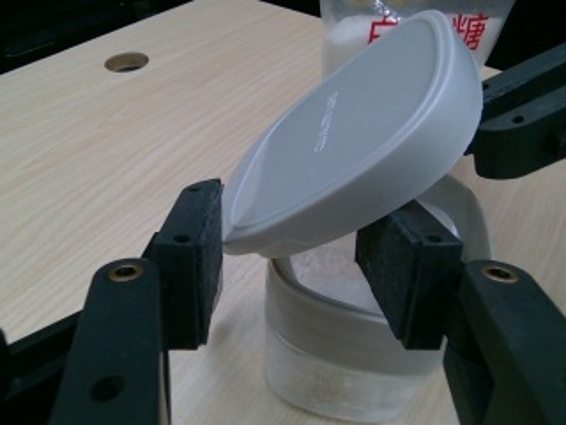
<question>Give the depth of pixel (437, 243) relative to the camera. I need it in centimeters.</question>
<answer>7.9 cm from the camera.</answer>
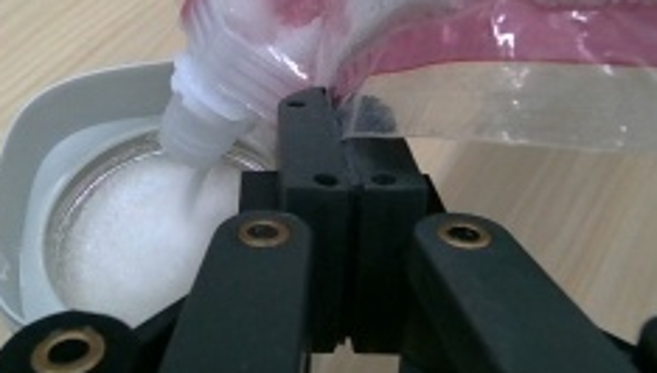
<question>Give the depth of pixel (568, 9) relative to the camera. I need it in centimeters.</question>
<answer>7.8 cm from the camera.</answer>
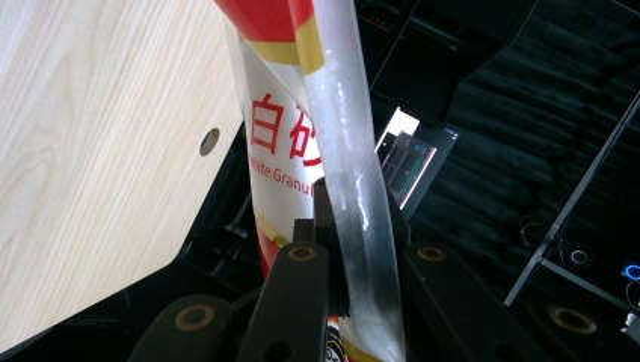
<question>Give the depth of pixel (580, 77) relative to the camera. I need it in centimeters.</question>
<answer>188.6 cm from the camera.</answer>
